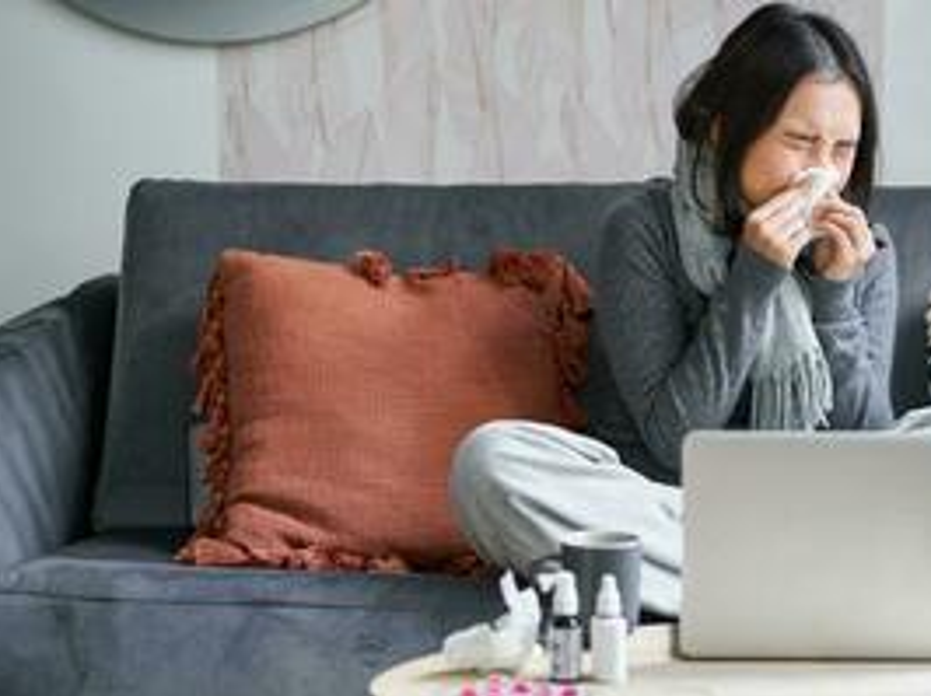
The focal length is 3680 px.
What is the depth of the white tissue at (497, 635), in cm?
331.6
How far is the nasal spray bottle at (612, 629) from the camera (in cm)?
327.6
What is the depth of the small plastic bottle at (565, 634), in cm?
326.2
